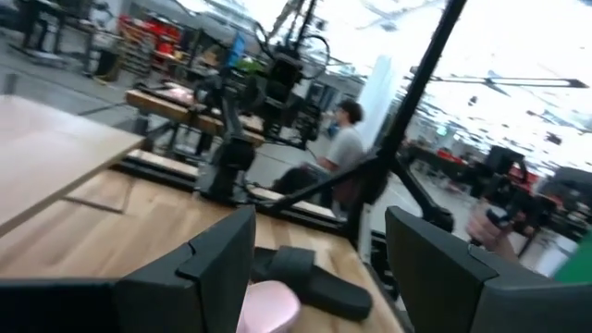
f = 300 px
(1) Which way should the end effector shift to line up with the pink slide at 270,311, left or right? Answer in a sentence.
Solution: The side of the gripper that the pink slide at 270,311 is on is the left.
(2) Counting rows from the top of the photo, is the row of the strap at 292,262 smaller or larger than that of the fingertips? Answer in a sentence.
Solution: The row number is larger for the strap at 292,262.
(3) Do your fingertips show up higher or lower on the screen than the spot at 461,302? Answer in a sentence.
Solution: In the image, the fingertips appear higher than the spot at 461,302.
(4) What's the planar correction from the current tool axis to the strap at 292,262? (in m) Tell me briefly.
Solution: It's 0.02 meters left and 0.26 meters down.
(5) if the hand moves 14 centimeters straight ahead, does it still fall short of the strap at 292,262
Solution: Yep
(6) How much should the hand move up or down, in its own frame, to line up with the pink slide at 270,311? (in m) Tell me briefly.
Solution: Shift 0.27 meters down.
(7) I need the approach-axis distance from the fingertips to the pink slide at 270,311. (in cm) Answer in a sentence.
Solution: The fingertips would draw even with the pink slide at 270,311 after a forward move of 22 centimeters.
